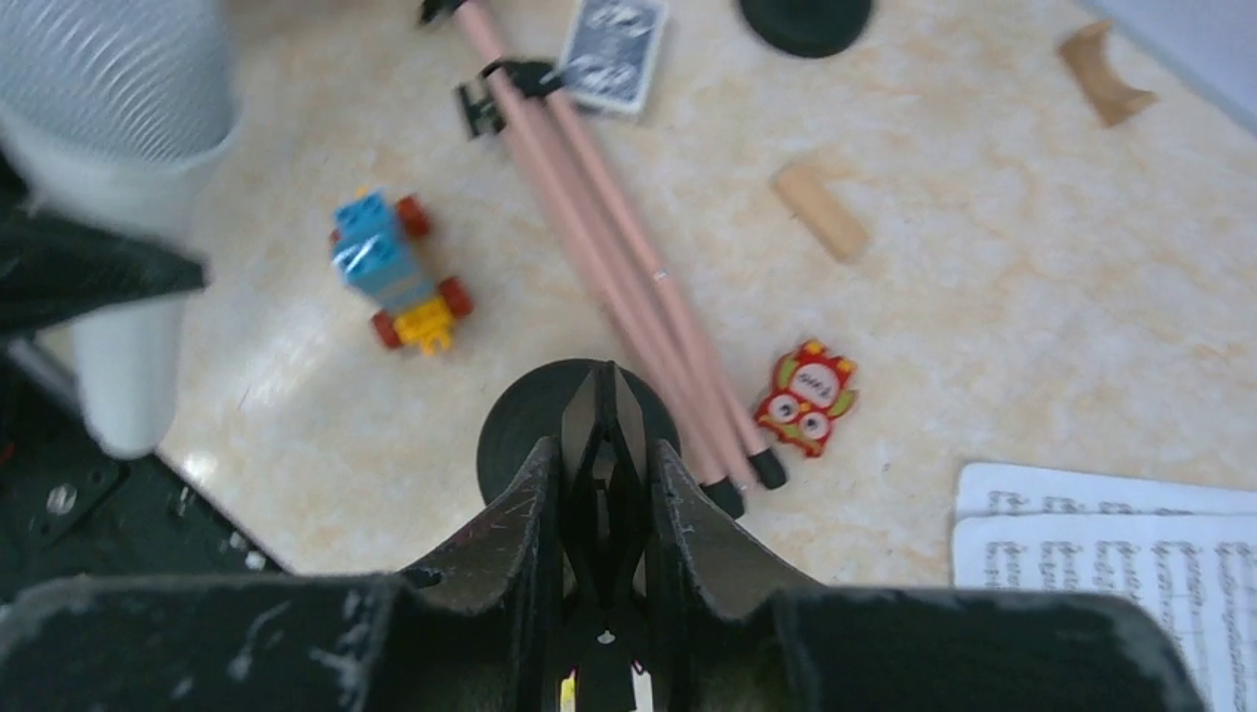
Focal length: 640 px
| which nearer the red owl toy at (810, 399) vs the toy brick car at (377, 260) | The toy brick car |
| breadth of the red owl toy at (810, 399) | 5.0 cm |
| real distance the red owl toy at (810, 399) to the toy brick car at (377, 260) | 27.8 cm |
